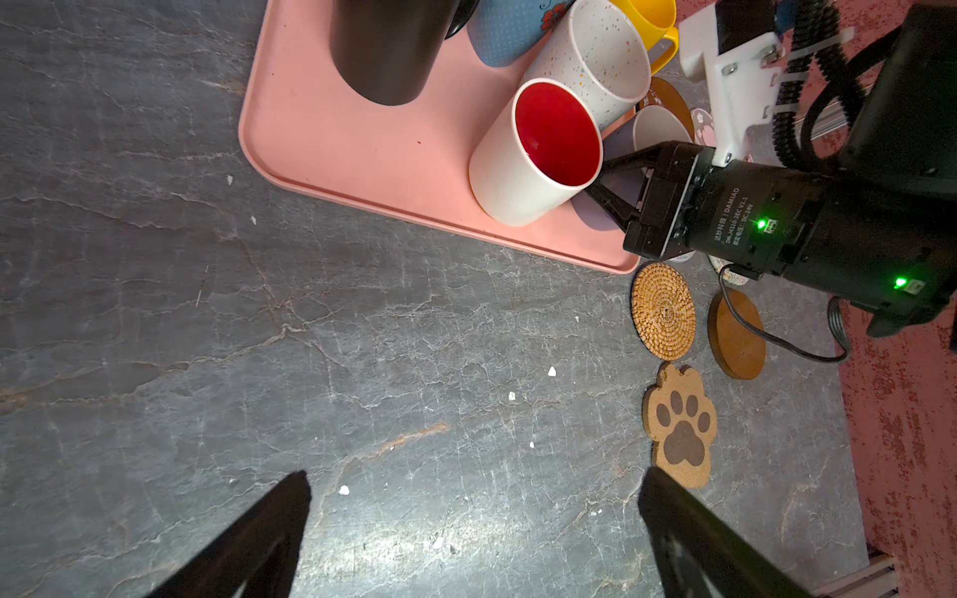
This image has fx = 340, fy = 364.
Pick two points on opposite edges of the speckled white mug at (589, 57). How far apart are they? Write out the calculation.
Real size ≈ 9.2 cm
Edges: (553, 32), (644, 95)
Size in pixels = √((644 - 553)² + (95 - 32)²) = 111 px
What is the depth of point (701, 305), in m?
0.43
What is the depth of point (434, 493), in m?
0.25
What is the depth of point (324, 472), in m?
0.23
